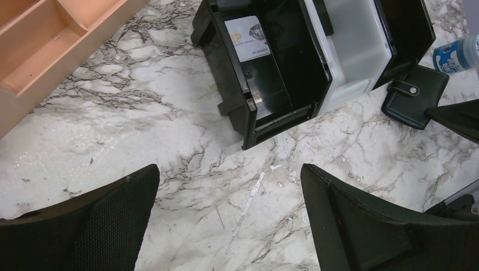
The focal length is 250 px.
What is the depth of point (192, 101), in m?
0.299
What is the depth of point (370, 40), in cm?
34.5
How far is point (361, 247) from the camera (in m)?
0.078
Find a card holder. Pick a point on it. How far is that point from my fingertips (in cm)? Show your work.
Where the fingertips would meet: pixel (229, 169), depth ~ 14.9 cm
Card holder: pixel (414, 92), depth ~ 42.5 cm
Ahead = object depth - fingertip depth = 42.5 - 14.9 = 27.6 cm
Right of the fingertips ~ 31.0 cm
Down from the fingertips ~ -9.9 cm
Total distance = sqrt(ahead**2 + right**2 + down**2) = sqrt(27.6**2 + 31.0**2 + (-9.9)**2) = 42.7 cm
